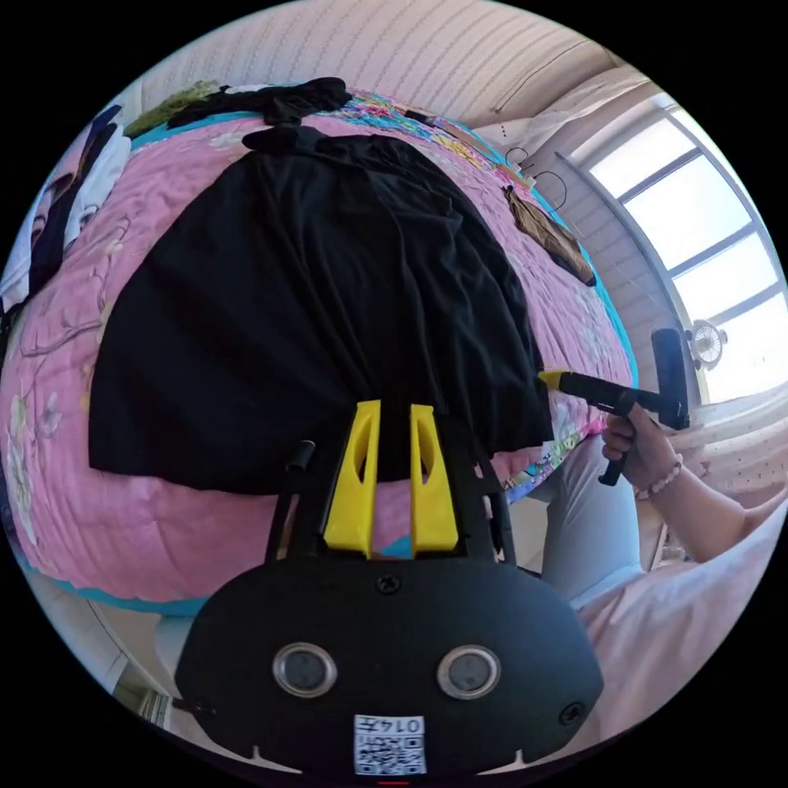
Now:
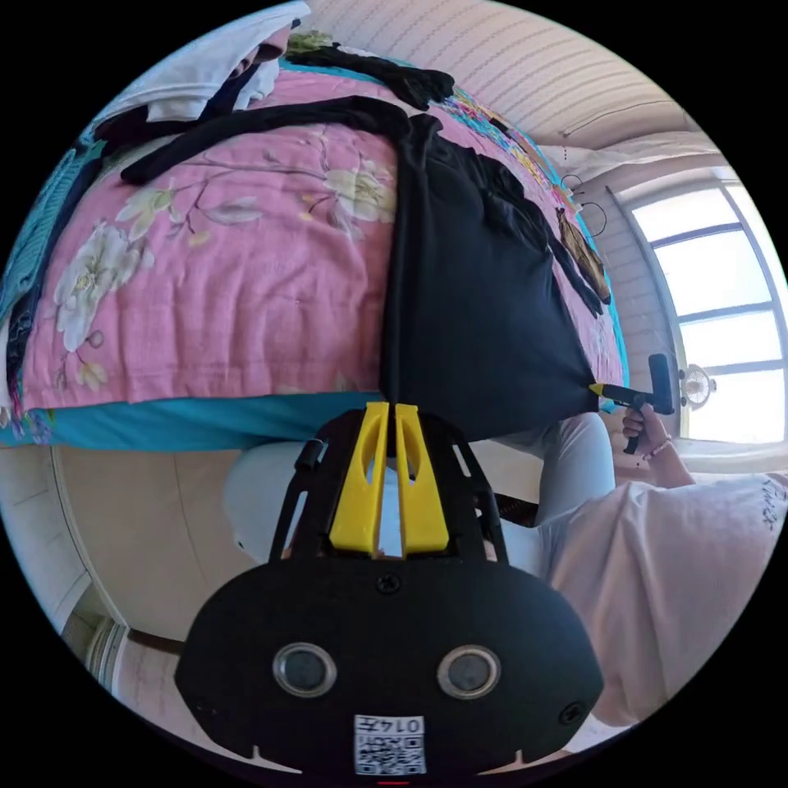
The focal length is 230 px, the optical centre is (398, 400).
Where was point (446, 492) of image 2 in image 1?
on the gripper
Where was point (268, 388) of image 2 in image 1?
out of view
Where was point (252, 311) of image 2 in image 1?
out of view
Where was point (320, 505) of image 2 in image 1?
on the gripper
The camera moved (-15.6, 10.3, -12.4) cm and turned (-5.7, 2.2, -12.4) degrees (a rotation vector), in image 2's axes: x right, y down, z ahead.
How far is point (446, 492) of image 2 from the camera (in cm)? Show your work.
Match in image 1: it moves with the camera, so can't triangulate
Depth by eye: about 7.5 cm
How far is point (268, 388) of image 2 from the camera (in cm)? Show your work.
Match in image 1: out of view, so can't triangulate
Depth by eye: about 16.4 cm
